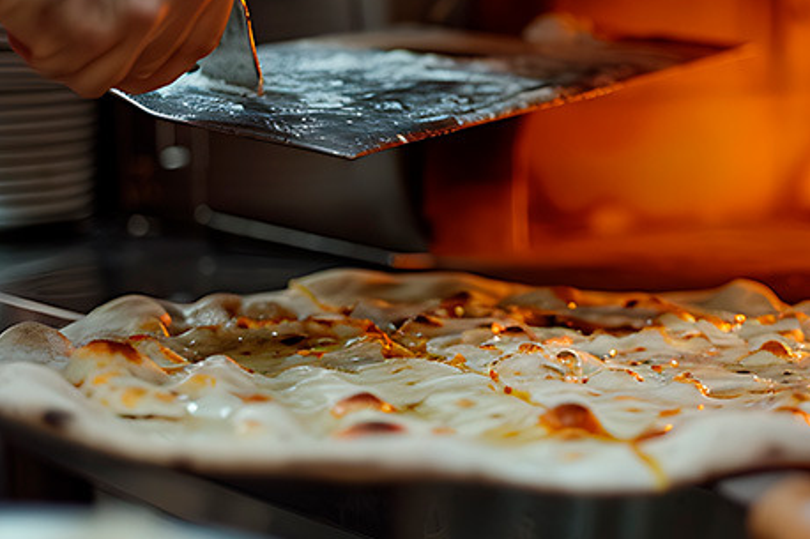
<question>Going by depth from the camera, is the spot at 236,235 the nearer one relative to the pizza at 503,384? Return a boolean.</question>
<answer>False</answer>
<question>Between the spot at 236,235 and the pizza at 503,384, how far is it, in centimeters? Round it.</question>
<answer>42</answer>
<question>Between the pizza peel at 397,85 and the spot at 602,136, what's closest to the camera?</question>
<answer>pizza peel at 397,85</answer>
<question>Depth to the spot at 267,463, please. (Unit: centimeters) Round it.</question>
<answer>57</answer>
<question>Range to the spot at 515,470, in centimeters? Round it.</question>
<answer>56</answer>
